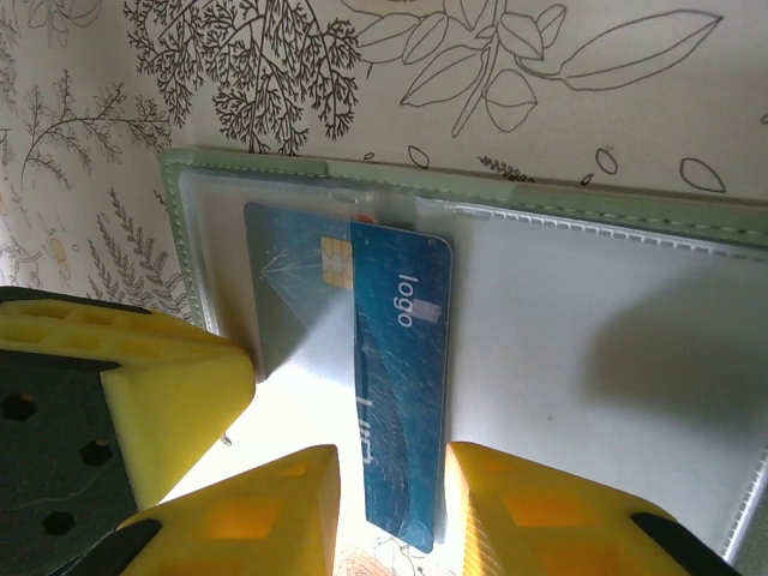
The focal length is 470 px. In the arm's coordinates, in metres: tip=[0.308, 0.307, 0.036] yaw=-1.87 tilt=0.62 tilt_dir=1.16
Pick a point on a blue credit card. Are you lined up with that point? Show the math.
Blue credit card: at (402, 348)
Spot straight below the gripper: (430, 427)
Gap right in the picture ≈ -0.007 m
Gap up in the picture ≈ 0.019 m
Picture right, in the arm's axes = (cos(yaw), sin(yaw)) = (cos(-1.87), sin(-1.87)) = (-0.295, -0.956)
Picture up, in the arm's axes = (-sin(yaw), cos(yaw)) = (0.956, -0.295)
Move = gap right × picture right + gap up × picture up = -0.007 × (-0.295, -0.956) + 0.019 × (0.956, -0.295) = (0.020, 0.001) m
Target = tip + move = (0.308, 0.307) + (0.020, 0.001) = (0.328, 0.308) m
Length of the move = √(0.020² + 0.001²) = 0.02002 m
Lined up (within 0.02 m)? 0.02002 ≥ 0.02, so no
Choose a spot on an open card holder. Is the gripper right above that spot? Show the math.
Open card holder: at (624, 384)
Spot straight below the gripper: (430, 427)
Gap right in the picture ≈ 0.036 m
Gap up in the picture ≈ 0.022 m
Picture right, in the arm's axes = (cos(yaw), sin(yaw)) = (cos(-1.87), sin(-1.87)) = (-0.295, -0.956)
Picture up, in the arm's axes = (-sin(yaw), cos(yaw)) = (0.956, -0.295)
Move = gap right × picture right + gap up × picture up = 0.036 × (-0.295, -0.956) + 0.022 × (0.956, -0.295) = (0.010, -0.041) m
Target = tip + move = (0.308, 0.307) + (0.010, -0.041) = (0.318, 0.266) m
Length of the move = √(0.010² + (-0.041)²) = 0.042 m
Lined up (within 0.02 m)? 0.042 ≥ 0.02, so no
